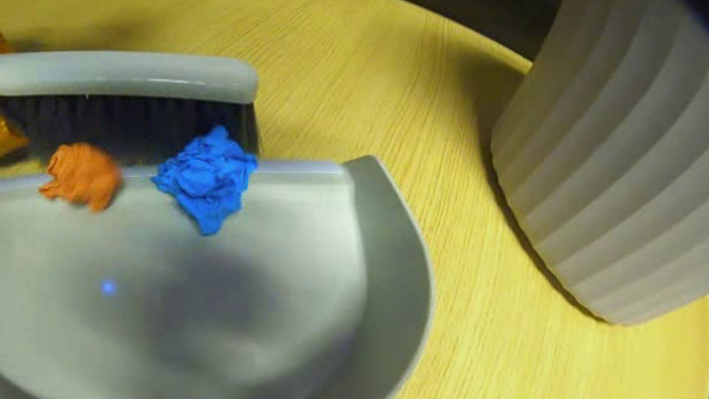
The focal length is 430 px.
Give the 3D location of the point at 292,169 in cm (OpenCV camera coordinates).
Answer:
(-2.6, -1.4, 18.1)

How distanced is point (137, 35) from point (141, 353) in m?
0.259

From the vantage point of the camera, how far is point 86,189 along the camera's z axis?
0.144m

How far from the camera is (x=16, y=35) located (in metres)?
0.241

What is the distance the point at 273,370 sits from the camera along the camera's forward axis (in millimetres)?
138

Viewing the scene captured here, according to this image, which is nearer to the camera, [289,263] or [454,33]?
[289,263]

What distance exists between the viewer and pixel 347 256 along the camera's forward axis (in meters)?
0.174

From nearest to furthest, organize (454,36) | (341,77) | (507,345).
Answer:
1. (507,345)
2. (341,77)
3. (454,36)

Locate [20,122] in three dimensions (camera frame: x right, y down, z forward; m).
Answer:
(-0.135, -0.047, 0.138)

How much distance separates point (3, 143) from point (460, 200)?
24.1 cm

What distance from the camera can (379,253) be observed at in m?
0.170

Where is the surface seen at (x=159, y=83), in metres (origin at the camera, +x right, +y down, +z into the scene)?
(-0.070, -0.054, 0.147)

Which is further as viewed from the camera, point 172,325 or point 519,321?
point 519,321

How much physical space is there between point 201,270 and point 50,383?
76mm

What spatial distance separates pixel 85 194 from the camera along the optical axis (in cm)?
14.4

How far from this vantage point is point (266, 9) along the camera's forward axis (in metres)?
0.330

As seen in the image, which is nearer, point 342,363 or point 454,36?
point 342,363

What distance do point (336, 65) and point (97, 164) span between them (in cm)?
19.6

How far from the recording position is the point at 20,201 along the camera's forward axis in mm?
139

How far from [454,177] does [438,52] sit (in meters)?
0.177

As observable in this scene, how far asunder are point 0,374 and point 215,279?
0.307 ft

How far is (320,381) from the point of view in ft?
0.459

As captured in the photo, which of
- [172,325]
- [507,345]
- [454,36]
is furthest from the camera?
[454,36]
